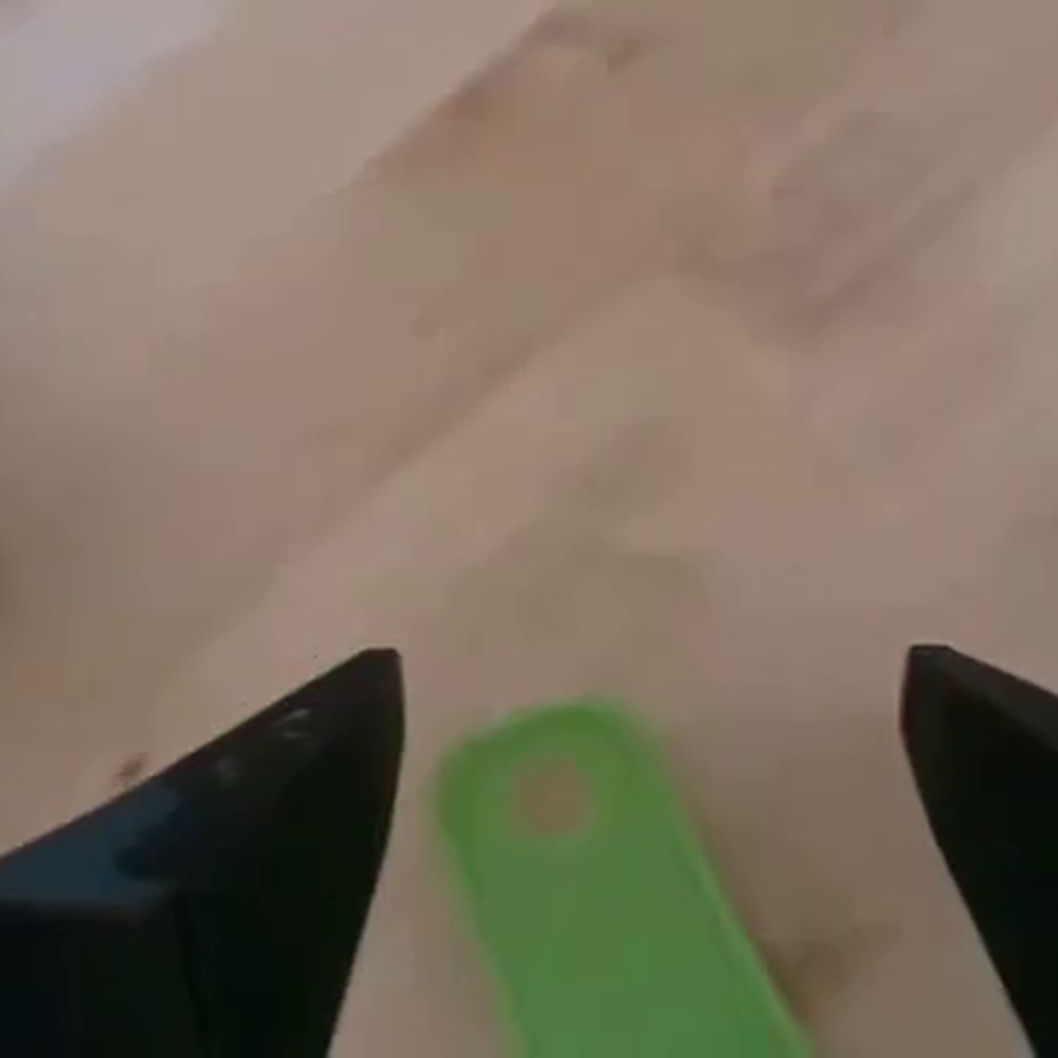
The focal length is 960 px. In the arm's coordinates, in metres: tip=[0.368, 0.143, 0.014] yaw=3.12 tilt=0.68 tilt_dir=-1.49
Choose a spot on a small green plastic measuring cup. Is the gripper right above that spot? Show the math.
Small green plastic measuring cup: pixel (583, 880)
Where the gripper would land: (649, 725)
Gap right in the picture ≈ -0.009 m
Gap up in the picture ≈ -0.019 m
Picture right, in the arm's axes = (cos(yaw), sin(yaw)) = (cos(3.12), sin(3.12)) = (-1.000, 0.022)
Picture up, in the arm's axes = (-sin(yaw), cos(yaw)) = (-0.022, -1.000)
Move = gap right · picture right + gap up · picture up = -0.009 · (-1.000, 0.022) + (-0.019) · (-0.022, -1.000) = (0.009, 0.019) m
New position = tip + move = (0.368, 0.143) + (0.009, 0.019) = (0.377, 0.162) m
Distance to move = √(0.009² + 0.019²) = 0.021 m
Lined up (within 0.02 m)? 0.021 ≥ 0.02, so no
